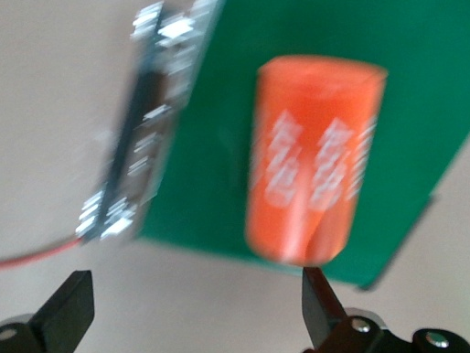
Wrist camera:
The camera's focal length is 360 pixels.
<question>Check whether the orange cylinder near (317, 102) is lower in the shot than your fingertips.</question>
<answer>No.</answer>
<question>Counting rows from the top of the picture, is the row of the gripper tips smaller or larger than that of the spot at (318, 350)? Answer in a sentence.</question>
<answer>The row number is smaller for the gripper tips.</answer>
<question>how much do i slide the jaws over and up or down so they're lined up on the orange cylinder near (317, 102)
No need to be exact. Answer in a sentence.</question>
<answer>Jog 2 in right and 3 in up.</answer>
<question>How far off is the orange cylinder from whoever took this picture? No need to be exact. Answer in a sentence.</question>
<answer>That's 5 in.</answer>
